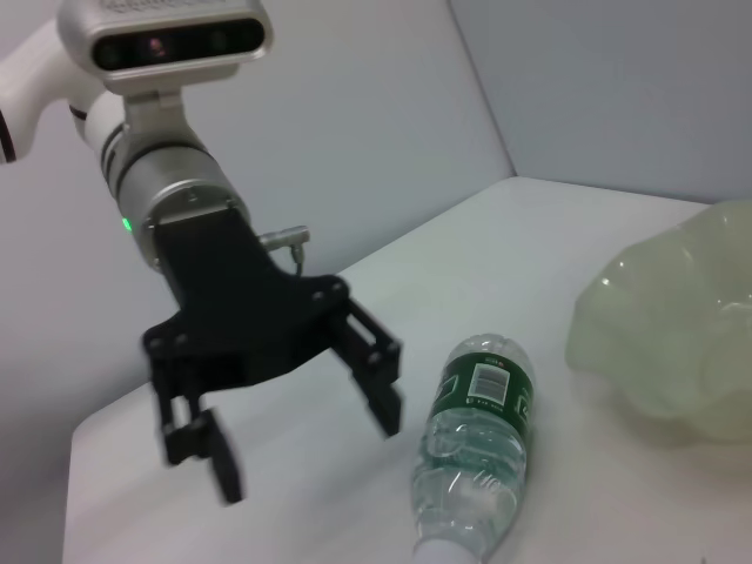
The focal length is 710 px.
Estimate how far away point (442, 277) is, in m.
0.72
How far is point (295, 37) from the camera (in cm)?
79.7
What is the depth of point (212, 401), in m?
0.69
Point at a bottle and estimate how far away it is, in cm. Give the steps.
Position in the image: (472, 441)
Edge pixels: (420, 444), (526, 456)
Apparent size = √((526 − 420)² + (456 − 444)²) = 107 px
Physical size ≈ 5.8 cm
Distance from the camera = focal length × physical size / apparent size = 710 × 5.8 / 107 = 38.5 cm
